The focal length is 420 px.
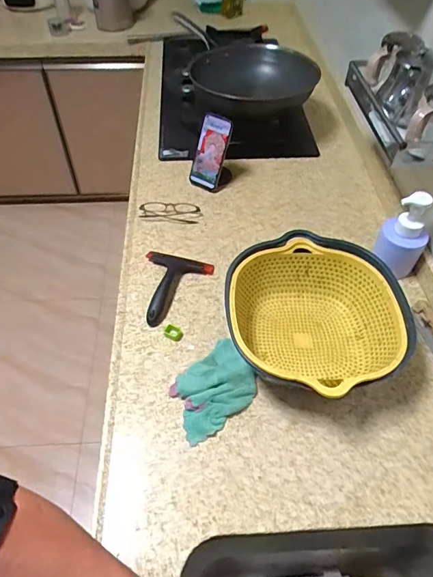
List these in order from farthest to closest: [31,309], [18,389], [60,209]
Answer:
[60,209] > [31,309] > [18,389]

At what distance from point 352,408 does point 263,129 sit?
690 mm

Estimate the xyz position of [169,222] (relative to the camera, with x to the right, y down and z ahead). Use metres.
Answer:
(-0.104, -0.144, 0.913)

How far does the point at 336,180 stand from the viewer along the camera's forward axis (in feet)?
3.456

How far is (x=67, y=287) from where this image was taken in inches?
70.46

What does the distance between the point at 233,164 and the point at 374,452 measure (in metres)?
0.725

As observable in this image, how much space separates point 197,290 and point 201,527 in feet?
1.324

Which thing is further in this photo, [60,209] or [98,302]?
[60,209]

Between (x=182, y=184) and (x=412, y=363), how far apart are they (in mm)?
629

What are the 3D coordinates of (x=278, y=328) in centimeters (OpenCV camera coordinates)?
(10.9, 7.1, 74.2)

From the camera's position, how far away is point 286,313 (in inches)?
29.92

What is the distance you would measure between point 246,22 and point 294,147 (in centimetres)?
72.1

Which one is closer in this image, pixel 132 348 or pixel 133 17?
pixel 132 348

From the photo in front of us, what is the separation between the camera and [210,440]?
0.624m

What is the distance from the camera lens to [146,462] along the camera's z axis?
608 millimetres

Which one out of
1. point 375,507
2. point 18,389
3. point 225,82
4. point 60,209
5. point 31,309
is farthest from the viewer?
point 60,209

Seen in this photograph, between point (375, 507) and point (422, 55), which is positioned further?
point (422, 55)

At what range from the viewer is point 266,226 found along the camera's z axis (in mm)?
931

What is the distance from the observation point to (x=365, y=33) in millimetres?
1318

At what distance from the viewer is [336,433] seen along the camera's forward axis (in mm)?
635

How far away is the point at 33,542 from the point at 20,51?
64.48 inches

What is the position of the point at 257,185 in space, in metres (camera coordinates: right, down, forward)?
(0.097, -0.246, 1.001)

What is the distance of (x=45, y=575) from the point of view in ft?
1.022
